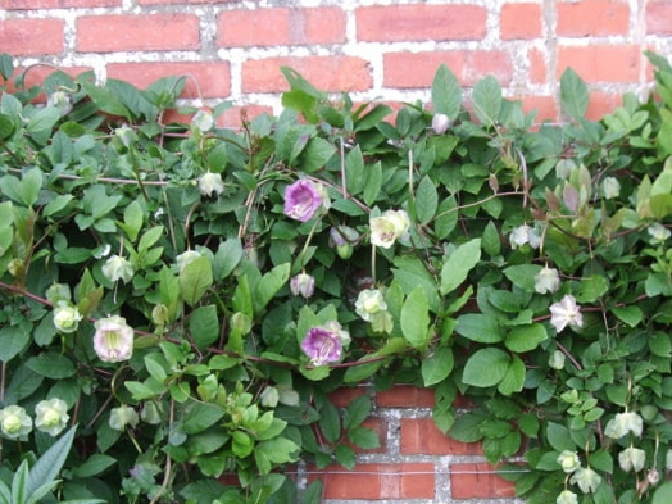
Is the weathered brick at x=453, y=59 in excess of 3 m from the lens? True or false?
false
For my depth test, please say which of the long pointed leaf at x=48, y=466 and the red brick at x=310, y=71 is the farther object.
It's the red brick.
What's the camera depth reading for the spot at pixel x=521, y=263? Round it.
The spot at pixel x=521, y=263 sits about 2.0 m away.
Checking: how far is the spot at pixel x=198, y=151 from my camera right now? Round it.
Depth: 1.9 m.
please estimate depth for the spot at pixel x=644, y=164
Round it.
That's 2.0 m.
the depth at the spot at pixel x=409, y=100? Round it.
About 2.0 m from the camera.
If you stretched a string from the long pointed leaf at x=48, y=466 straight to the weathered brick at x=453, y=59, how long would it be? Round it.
Roughly 1.0 m.
